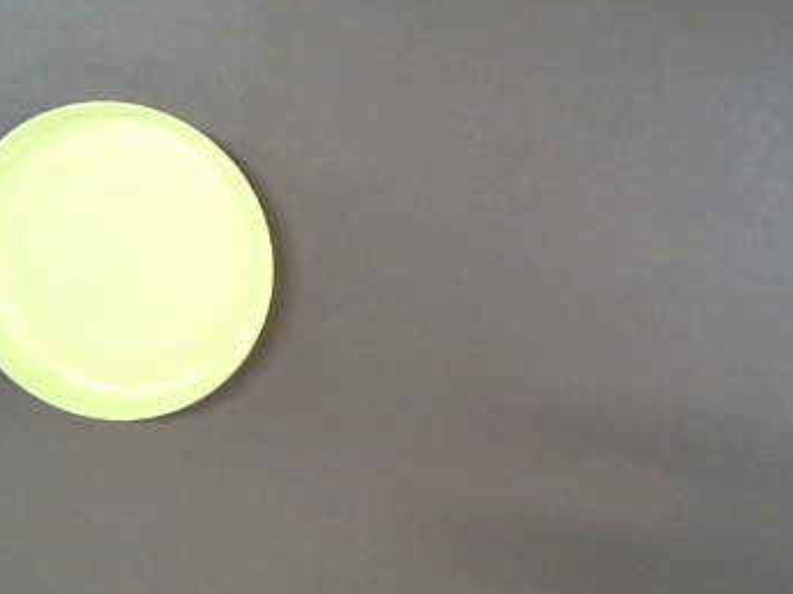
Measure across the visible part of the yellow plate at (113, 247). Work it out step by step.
Physical span ≈ 18.3 cm
Edge pixels: (113, 103), (113, 419)
Span in pixels = 419 - 103 = 316 px
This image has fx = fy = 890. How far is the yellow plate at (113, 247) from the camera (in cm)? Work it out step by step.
Distance = focal length * physical span / span in pixels = 890 * 18.3 / 316 = 51.5 cm
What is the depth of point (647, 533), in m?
0.554
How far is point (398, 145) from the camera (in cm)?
51.2
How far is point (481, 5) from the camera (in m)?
0.499
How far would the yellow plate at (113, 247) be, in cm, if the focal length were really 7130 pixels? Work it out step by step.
Distance = focal length * physical span / span in pixels = 7130 * 18.3 / 316 = 412.9 cm
